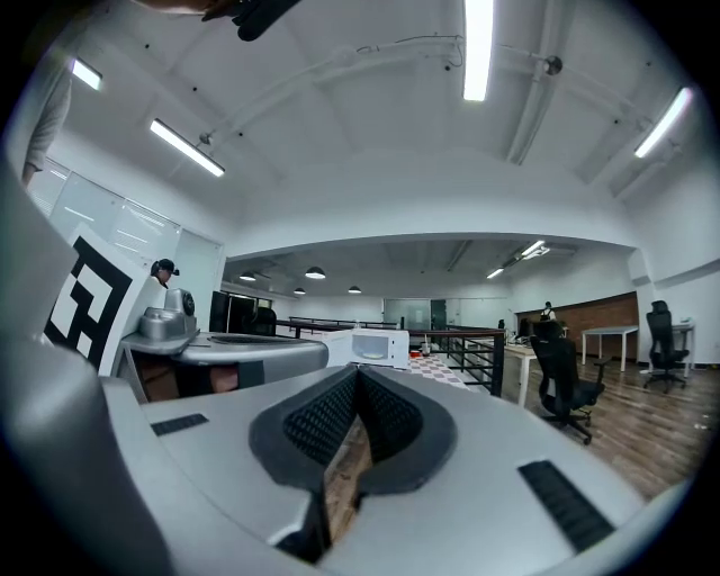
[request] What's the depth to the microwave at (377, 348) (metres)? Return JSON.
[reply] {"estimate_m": 1.375}
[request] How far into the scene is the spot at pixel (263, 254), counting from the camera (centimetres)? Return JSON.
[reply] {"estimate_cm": 289.3}
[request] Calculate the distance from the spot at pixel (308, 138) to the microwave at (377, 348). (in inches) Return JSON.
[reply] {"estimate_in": 128.5}
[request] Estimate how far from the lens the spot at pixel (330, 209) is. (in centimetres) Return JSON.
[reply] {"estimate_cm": 250.6}
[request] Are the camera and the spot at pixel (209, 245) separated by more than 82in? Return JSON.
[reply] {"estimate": true}
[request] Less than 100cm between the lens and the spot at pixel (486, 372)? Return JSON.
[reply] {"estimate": false}
